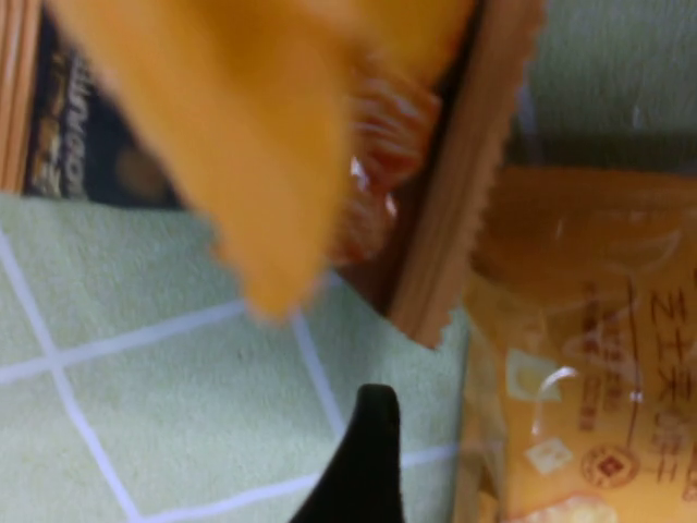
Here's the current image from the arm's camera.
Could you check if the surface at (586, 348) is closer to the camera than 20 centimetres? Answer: yes
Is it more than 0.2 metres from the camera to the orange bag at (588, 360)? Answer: no
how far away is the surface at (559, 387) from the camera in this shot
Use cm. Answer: about 9.1 centimetres
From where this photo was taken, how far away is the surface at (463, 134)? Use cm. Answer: about 8.0 centimetres
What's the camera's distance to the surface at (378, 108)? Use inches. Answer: about 3.0 inches
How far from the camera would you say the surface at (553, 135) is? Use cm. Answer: about 10.4 centimetres
